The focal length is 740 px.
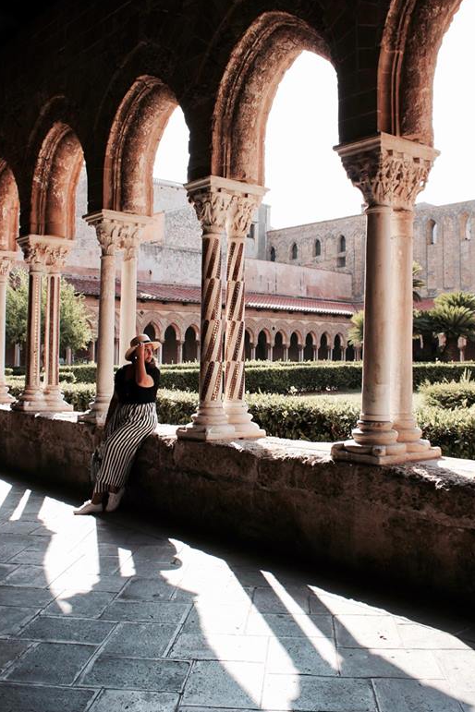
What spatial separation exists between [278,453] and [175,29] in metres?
3.50

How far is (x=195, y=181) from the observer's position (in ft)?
18.2

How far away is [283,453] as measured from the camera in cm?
450

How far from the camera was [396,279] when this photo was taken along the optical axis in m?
4.40

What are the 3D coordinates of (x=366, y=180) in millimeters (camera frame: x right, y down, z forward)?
(753, -1026, 4272)

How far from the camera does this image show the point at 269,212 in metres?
51.2

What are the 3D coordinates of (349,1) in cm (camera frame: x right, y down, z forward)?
(66, -210, 430)

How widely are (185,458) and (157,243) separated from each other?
29.2m

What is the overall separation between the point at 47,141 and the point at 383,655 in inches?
254

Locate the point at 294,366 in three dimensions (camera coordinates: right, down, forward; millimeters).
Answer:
(1589, 280, 20602)

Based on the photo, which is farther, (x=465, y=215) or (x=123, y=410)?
(x=465, y=215)

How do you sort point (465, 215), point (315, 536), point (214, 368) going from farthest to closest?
point (465, 215), point (214, 368), point (315, 536)

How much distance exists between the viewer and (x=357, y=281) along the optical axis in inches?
1761

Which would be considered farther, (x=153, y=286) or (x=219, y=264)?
(x=153, y=286)

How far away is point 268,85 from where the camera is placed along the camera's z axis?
18.2ft

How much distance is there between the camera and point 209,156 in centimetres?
551

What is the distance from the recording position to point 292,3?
15.5 feet

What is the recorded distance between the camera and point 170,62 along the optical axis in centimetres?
585

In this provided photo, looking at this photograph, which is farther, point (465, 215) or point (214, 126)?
point (465, 215)

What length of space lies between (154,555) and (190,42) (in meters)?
3.78

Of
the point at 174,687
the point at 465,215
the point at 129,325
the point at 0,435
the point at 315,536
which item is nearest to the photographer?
the point at 174,687

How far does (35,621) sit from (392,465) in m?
1.92

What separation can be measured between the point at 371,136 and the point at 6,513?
381 centimetres
